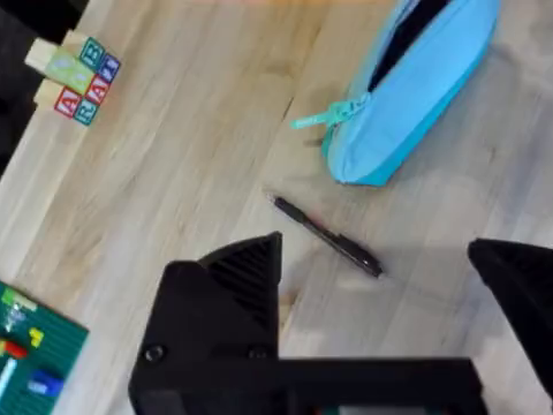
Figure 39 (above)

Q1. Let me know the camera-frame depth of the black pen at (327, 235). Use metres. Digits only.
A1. 0.41

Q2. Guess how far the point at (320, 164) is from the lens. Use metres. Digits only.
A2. 0.44

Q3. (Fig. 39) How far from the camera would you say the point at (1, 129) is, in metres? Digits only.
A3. 1.66

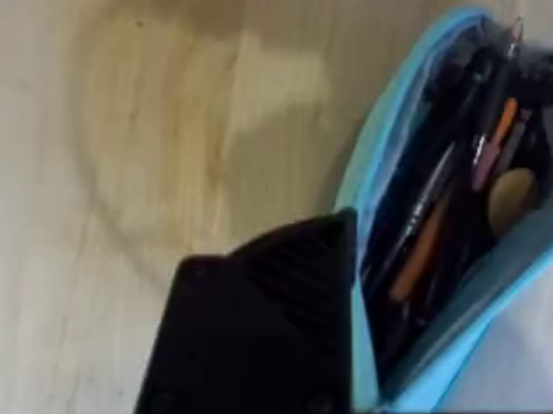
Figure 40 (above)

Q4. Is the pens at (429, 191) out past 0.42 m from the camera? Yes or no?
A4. no

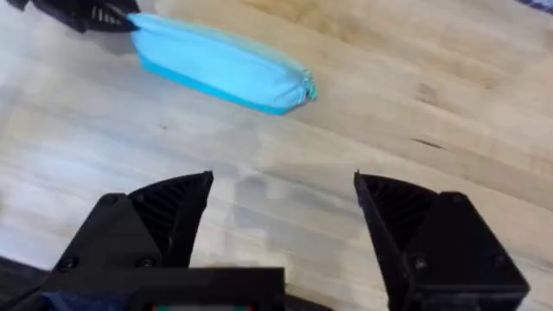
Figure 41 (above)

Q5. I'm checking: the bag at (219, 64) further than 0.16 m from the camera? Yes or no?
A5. yes

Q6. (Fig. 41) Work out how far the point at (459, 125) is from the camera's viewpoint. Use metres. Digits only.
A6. 0.48

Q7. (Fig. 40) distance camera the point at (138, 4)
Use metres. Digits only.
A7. 0.33

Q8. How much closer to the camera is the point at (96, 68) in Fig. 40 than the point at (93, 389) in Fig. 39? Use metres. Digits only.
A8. 0.11

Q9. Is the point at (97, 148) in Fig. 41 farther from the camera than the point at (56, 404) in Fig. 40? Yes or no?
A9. yes

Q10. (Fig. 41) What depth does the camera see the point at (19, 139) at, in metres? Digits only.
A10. 0.43

